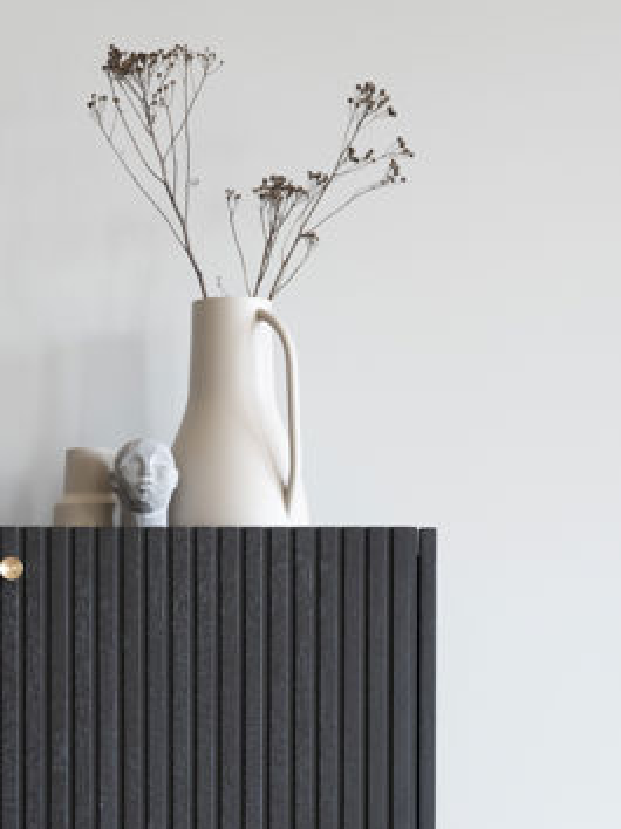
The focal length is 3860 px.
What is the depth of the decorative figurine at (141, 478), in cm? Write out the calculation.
Endpoints: (145, 438), (145, 529)
True size ≈ 10.0 cm
Size in the image = 529 − 438 = 91 px
Depth = focal length × true size ÷ size in the image = 3860 × 10.0 ÷ 91 = 424.2 cm
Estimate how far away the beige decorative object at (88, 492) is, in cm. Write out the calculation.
Endpoints: (85, 447), (85, 528)
True size ≈ 9.1 cm
Size in the image = 528 − 447 = 81 px
Depth = focal length × true size ÷ size in the image = 3860 × 9.1 ÷ 81 = 433.7 cm
